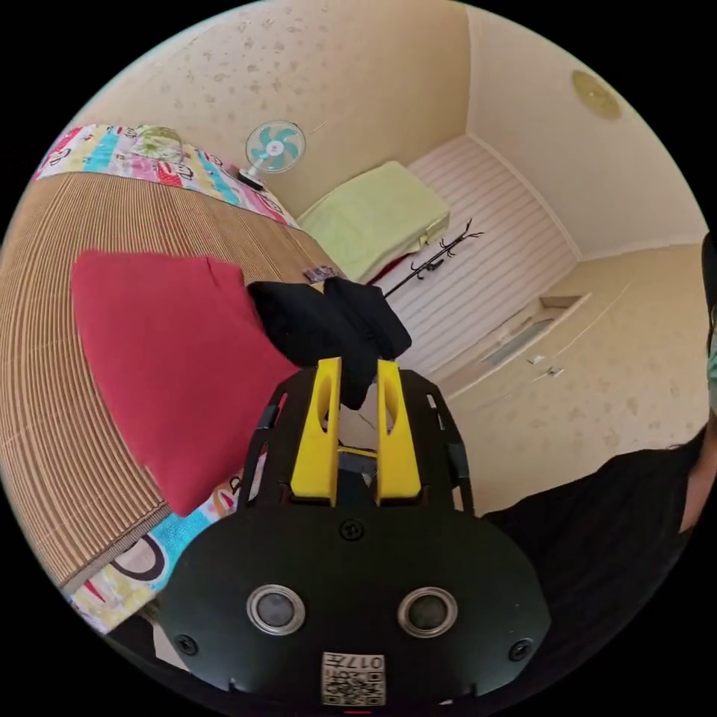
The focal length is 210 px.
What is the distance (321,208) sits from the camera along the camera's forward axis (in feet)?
5.855

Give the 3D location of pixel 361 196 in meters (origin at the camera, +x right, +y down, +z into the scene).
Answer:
(0.009, -1.722, 1.722)

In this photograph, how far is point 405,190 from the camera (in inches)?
65.80

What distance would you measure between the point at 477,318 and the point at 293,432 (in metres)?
2.677

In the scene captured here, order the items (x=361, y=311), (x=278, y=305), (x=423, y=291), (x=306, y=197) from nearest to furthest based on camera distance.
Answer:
1. (x=278, y=305)
2. (x=361, y=311)
3. (x=306, y=197)
4. (x=423, y=291)

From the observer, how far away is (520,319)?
2090mm

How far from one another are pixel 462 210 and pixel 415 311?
1405 mm

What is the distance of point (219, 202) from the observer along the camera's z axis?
1.745 ft

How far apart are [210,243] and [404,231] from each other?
1849 mm

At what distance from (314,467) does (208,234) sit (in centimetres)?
65.2

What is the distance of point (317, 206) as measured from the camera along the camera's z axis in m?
1.783

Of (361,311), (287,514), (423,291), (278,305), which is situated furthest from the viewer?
(423,291)

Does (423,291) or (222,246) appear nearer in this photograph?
(222,246)

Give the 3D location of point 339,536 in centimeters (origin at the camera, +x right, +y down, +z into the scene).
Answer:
(-0.5, 4.4, 4.4)

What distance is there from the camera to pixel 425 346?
2509 mm

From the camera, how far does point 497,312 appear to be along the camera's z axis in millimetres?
2177

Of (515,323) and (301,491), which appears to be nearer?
(301,491)

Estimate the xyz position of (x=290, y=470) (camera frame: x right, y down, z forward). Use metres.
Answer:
(-0.024, 0.036, 0.066)

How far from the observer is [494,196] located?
1766 millimetres

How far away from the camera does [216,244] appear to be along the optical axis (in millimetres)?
419

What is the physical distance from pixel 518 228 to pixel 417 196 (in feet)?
4.484

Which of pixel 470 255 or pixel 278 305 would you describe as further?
pixel 470 255

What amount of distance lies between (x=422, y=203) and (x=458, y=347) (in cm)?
168.0
